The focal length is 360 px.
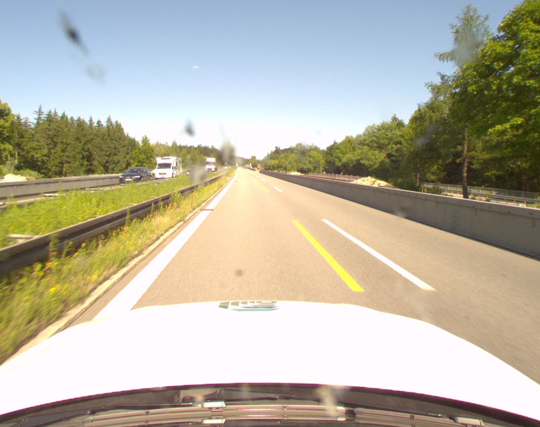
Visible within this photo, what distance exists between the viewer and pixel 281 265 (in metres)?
5.77

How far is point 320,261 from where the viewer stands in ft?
19.5

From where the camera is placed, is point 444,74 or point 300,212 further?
point 444,74

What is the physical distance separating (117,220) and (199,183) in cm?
1175

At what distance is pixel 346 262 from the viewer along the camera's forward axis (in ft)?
19.5

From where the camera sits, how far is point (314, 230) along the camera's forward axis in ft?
28.9

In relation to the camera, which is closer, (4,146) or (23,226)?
(23,226)

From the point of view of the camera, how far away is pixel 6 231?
4.15 meters

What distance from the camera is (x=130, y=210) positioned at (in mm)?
7040

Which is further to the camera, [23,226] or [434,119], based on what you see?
[434,119]

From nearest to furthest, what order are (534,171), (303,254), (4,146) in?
(303,254) < (534,171) < (4,146)

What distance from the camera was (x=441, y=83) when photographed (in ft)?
77.9

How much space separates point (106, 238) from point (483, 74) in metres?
15.0

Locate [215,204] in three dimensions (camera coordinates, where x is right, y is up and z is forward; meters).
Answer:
(-2.35, 0.39, 15.00)

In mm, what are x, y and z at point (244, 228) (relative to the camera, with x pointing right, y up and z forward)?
(-683, -351, 9108)

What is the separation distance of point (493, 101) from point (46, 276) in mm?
16157

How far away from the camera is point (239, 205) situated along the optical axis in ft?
48.4

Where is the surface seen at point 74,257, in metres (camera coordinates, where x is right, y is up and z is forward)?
(-2.39, -0.52, 4.27)

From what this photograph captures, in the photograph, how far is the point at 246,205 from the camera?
1457 centimetres

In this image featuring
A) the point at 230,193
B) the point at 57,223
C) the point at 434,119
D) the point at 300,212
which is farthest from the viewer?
the point at 434,119

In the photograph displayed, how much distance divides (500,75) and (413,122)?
11.6 m

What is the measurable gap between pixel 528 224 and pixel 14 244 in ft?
25.2

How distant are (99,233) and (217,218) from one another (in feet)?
16.3
